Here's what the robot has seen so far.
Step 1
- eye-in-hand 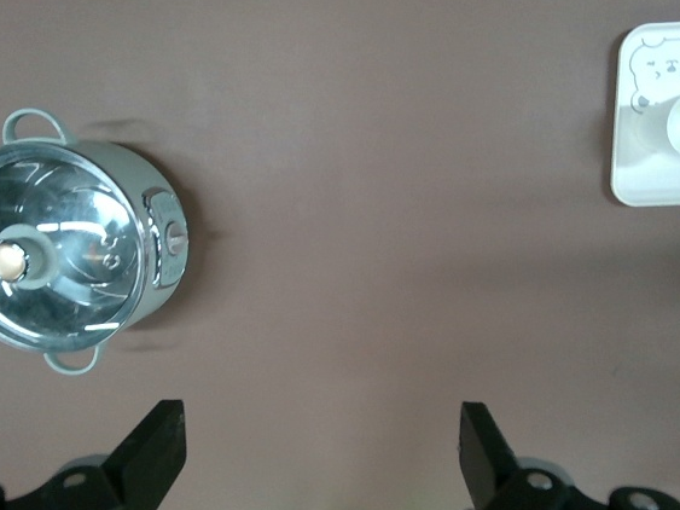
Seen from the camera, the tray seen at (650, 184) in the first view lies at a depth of 593 mm.
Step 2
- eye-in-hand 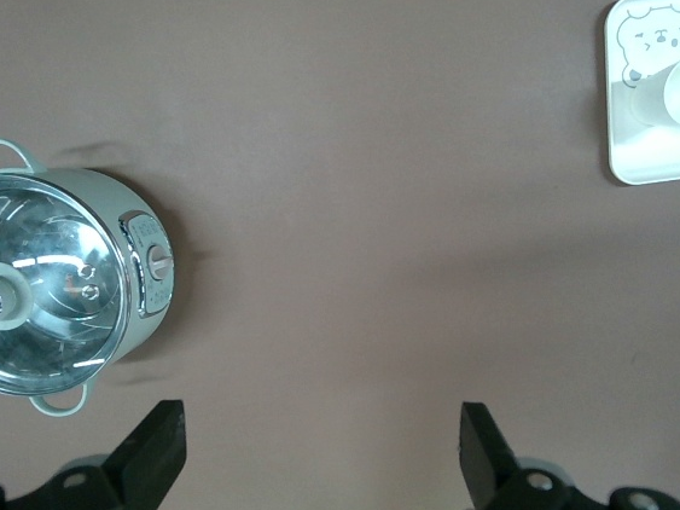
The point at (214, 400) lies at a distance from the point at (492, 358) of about 387 mm.
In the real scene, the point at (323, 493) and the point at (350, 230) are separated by 385 mm, point to point.
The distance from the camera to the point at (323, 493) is 677 mm.
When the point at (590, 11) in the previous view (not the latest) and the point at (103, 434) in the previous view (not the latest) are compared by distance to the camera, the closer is the point at (590, 11) in the previous view (not the latest).
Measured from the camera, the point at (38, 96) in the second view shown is 594 mm away.
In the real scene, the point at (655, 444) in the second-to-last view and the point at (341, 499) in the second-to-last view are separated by 471 mm, point to point.
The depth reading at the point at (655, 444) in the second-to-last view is 666 mm.
